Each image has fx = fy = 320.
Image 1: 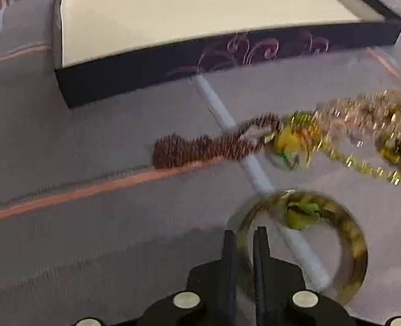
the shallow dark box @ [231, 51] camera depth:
20.3cm.
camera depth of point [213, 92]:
20.1cm.
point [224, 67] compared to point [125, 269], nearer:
Point [125, 269].
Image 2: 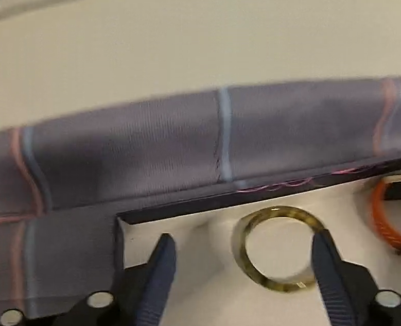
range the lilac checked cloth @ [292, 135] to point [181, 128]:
9.9cm.
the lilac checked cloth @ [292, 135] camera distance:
27.0cm.
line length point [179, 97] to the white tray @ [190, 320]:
16.7cm.
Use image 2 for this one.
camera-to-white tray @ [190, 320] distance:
17.3cm.
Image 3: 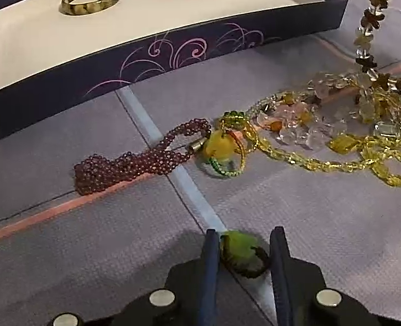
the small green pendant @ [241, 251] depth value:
12.3cm.
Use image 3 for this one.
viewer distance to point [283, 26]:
22.4cm.
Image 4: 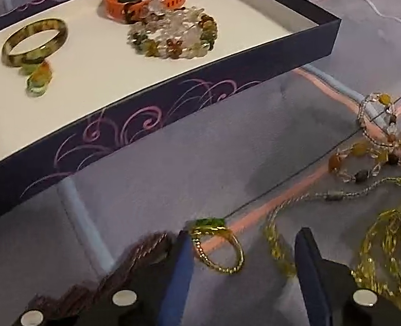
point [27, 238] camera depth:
13.3cm.
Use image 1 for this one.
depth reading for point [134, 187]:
15.8cm.
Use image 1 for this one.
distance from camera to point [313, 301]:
7.3cm.
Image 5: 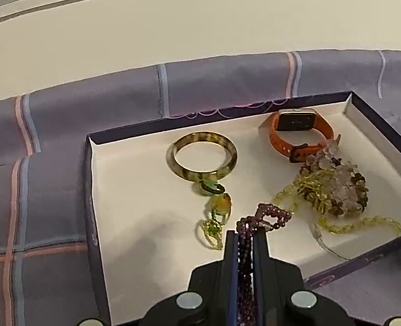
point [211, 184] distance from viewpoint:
26.3cm.
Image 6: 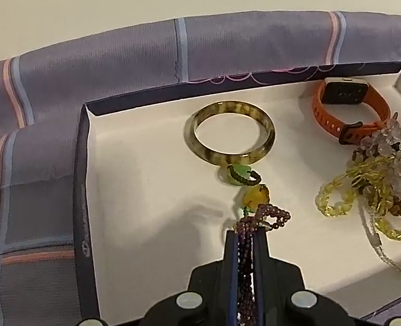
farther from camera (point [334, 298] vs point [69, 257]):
Point [69, 257].
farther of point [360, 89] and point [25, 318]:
Point [360, 89].
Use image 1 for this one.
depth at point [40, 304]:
11.9cm.
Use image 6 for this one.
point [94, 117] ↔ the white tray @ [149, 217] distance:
9.2cm.
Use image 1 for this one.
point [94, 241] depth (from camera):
13.9cm.
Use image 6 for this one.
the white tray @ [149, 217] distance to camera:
19.1cm.
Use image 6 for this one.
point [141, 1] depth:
26.5cm.
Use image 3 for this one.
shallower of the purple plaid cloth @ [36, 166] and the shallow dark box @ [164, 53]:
The purple plaid cloth.
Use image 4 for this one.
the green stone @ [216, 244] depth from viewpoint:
13.2cm.
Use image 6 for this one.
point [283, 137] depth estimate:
23.0cm.
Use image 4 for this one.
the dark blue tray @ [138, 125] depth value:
16.0cm.
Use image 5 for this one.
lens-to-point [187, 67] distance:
36.2cm.
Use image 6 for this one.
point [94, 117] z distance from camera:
22.9cm.
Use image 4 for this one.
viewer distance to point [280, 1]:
23.8cm.
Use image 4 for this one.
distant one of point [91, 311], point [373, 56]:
Point [373, 56].
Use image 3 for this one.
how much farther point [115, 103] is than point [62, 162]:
2.8cm.
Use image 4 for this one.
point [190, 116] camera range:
17.9cm.
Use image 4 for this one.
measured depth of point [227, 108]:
18.2cm.
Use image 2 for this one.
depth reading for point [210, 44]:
22.9cm.
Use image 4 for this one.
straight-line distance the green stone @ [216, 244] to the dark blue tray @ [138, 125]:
7.2cm.
